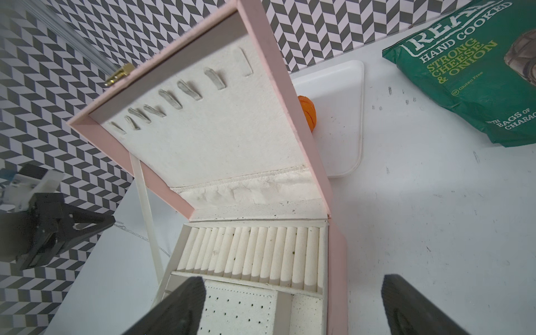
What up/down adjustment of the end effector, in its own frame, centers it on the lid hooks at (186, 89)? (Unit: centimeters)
Shift 7.8 centimeters up.
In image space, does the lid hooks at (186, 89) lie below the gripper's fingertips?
No.
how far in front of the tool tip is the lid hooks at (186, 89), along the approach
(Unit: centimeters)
Still 9.6 centimeters.
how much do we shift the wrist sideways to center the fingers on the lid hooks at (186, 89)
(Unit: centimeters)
Approximately 7.9 centimeters to the left.
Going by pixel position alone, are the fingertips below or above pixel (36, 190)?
The fingertips appear below pixel (36, 190) in the 2D image.
